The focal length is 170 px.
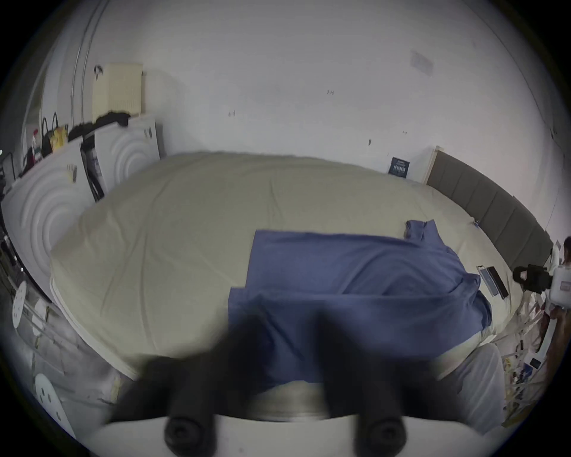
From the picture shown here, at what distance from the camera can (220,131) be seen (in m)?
1.029

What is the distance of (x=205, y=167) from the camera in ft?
2.553

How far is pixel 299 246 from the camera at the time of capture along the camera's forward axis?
38.4 centimetres

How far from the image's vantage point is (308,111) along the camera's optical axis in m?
0.928

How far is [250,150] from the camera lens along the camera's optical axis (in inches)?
43.80

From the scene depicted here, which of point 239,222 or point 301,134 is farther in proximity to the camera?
point 301,134

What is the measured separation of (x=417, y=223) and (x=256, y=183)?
630mm

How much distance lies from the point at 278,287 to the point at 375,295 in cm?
16.9

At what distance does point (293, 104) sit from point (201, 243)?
103.4 cm

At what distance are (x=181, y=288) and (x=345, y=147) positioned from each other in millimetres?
1219

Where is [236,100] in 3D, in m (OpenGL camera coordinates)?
(-0.331, 0.867, -0.890)

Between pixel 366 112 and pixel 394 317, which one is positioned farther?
pixel 366 112

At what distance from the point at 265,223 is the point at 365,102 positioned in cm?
109.4

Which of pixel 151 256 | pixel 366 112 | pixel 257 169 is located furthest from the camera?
pixel 366 112

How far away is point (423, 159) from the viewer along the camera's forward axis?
1.010 metres

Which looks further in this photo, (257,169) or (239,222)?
(257,169)

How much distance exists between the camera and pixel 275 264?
1.115 ft

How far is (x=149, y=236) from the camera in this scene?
36.6 cm

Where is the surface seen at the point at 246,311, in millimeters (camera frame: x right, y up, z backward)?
(-46, -99, -184)

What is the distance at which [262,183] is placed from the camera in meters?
0.644

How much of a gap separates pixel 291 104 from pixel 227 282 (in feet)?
3.634

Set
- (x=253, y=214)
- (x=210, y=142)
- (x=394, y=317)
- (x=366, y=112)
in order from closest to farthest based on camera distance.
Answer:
(x=394, y=317) → (x=253, y=214) → (x=366, y=112) → (x=210, y=142)

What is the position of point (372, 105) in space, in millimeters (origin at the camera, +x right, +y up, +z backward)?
(592, 843, -845)
